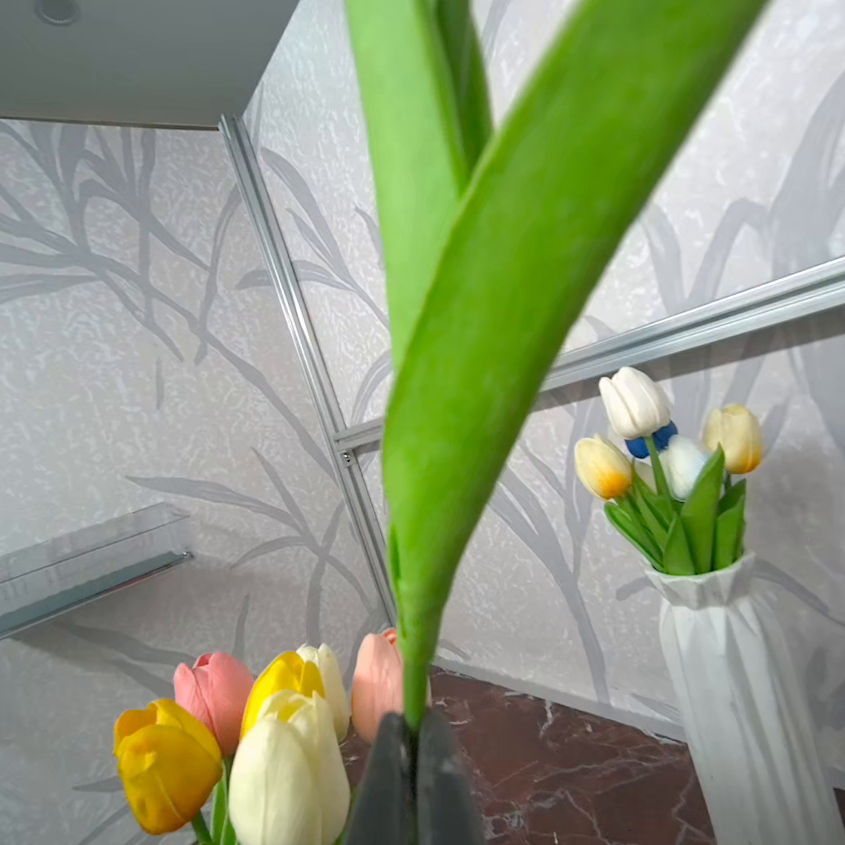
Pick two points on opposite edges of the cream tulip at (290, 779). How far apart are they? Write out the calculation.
True size ≈ 3.5 cm
Endpoints: (229, 779), (347, 779)
Size in the image = 347 − 229 = 118 px
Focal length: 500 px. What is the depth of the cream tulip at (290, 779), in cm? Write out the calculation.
Depth = focal length × true size / size in the image = 500 × 3.5 / 118 = 14.8 cm
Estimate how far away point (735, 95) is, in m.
0.38
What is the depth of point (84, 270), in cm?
72.5
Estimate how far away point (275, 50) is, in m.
0.76
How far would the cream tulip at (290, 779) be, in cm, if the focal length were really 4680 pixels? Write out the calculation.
Depth = focal length × true size / size in the image = 4680 × 3.5 / 118 = 138.8 cm
